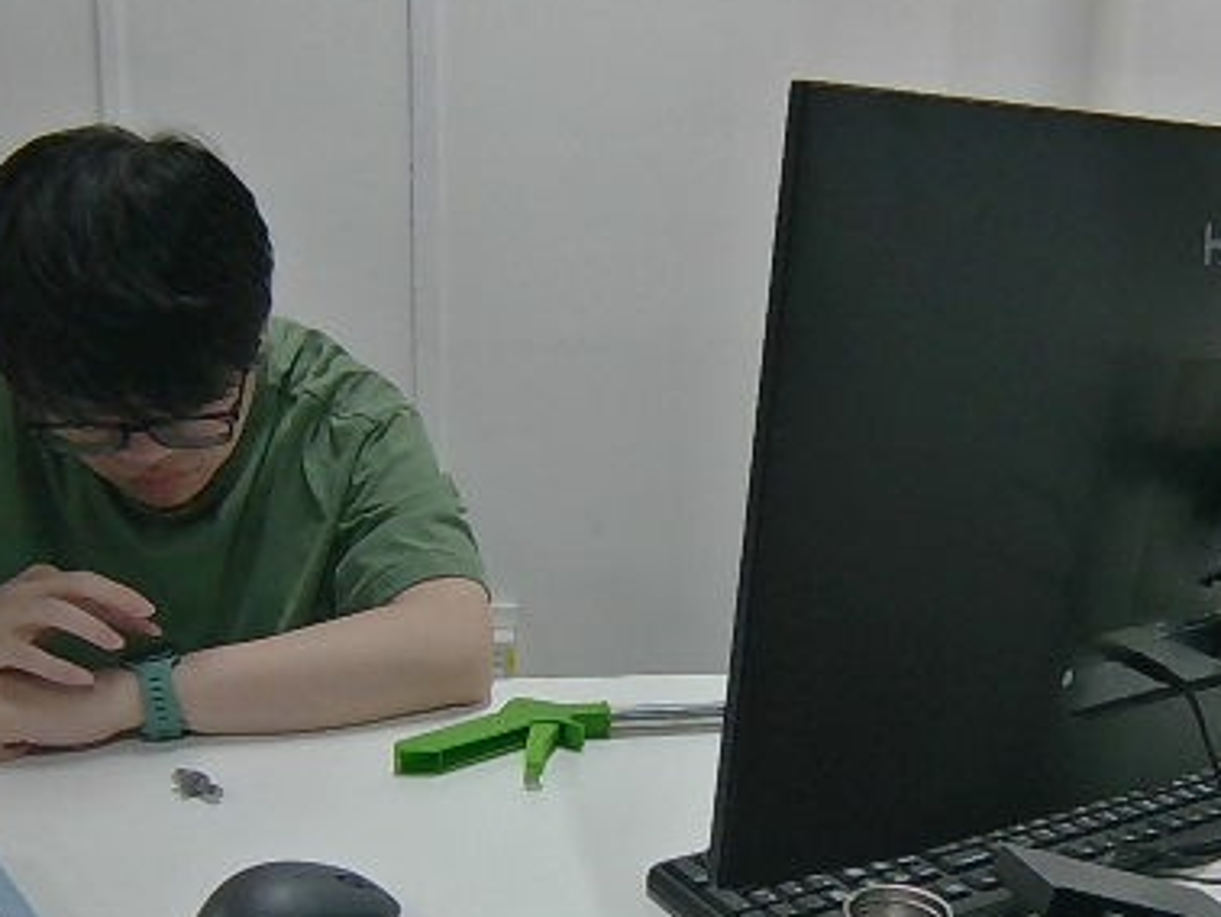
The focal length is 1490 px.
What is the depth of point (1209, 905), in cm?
83.1
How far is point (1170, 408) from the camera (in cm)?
66.0
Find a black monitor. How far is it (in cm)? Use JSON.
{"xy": [1054, 318], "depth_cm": 60.1}
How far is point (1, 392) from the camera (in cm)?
114.3
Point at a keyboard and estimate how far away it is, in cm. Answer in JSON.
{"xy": [1161, 824], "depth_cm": 98.2}
